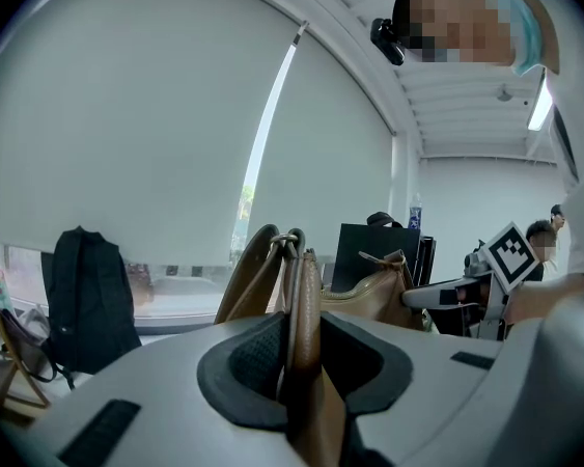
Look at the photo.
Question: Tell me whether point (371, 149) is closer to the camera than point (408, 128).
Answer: Yep.

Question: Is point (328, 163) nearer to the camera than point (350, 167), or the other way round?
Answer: Point (328, 163).

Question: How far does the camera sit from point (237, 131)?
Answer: 624 millimeters.

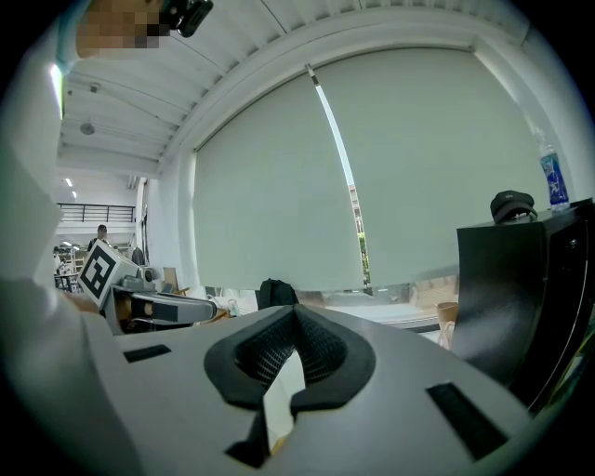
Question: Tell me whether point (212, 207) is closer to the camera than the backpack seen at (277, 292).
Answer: Nope.

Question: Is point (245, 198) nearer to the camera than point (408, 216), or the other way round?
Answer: Point (408, 216).

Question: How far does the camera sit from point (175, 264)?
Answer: 1373 millimeters.

